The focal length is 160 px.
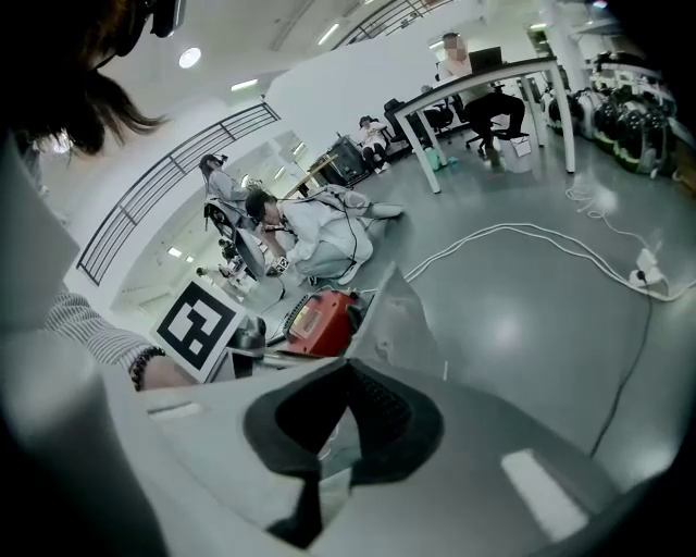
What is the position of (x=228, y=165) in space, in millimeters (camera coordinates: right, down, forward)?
(-2708, -2513, 2778)

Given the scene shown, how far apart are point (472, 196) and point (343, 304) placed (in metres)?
1.219

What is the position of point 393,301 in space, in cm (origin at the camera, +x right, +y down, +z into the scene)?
(8.2, 4.6, 29.8)

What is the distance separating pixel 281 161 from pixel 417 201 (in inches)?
145.16

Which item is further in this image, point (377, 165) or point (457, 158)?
point (377, 165)

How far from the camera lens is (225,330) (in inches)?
4.18

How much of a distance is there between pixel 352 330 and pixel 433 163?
203.5 cm

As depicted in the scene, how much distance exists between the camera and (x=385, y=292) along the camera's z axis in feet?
0.947

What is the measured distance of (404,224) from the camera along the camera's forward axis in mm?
1232

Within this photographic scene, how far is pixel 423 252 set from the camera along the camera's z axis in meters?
0.908

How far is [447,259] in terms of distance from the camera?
76.6 centimetres

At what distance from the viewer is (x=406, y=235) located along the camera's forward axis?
1.120 metres

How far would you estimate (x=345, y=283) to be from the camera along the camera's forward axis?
1.192 metres

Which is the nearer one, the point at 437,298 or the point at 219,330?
the point at 219,330

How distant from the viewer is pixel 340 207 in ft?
3.277

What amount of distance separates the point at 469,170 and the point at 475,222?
2.863 feet

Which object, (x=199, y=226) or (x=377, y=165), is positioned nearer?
(x=377, y=165)

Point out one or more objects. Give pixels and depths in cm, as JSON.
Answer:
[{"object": "vacuum", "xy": [323, 321], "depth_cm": 35.8}]
